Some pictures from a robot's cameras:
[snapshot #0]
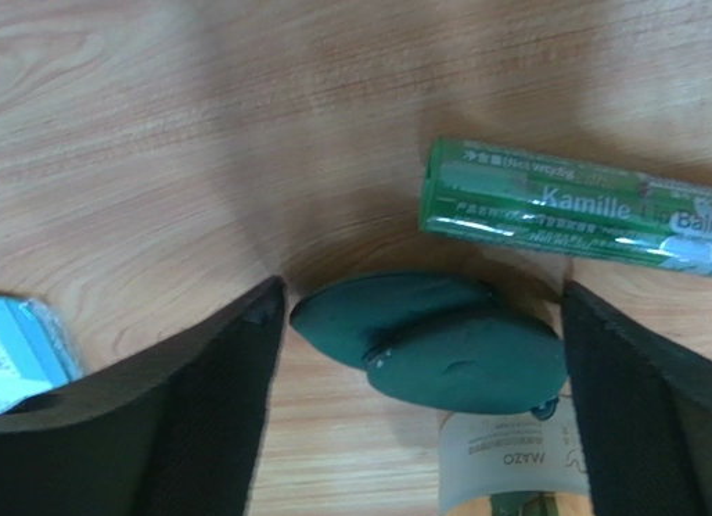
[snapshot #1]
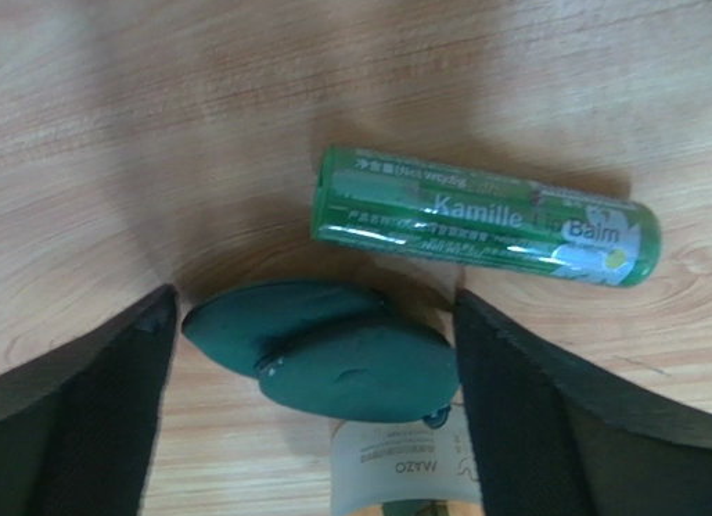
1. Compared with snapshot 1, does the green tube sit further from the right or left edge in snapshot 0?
left
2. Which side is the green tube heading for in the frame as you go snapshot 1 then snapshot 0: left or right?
right
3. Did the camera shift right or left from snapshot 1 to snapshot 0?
left
